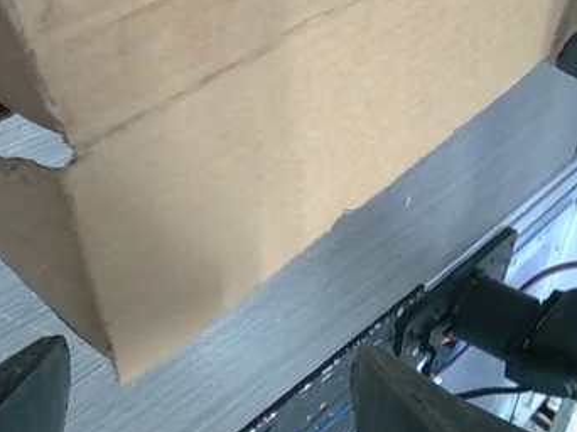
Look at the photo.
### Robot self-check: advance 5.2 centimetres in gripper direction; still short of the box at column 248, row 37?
no

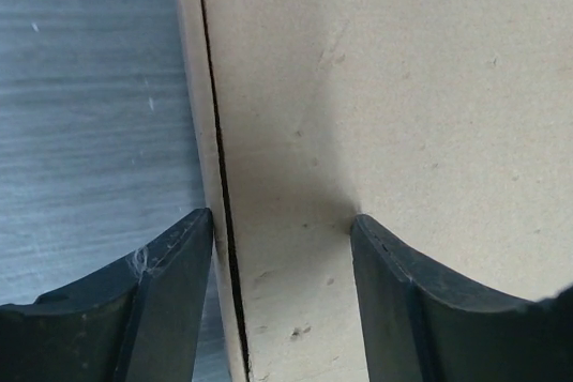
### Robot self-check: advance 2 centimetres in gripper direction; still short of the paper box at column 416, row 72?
yes

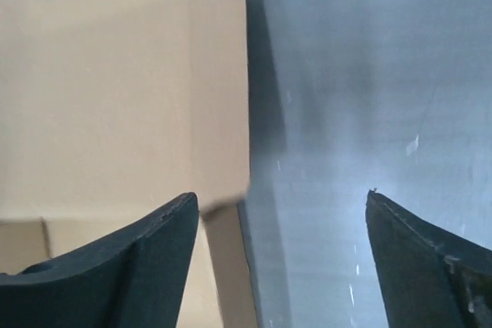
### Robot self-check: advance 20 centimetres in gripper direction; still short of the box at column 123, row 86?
no

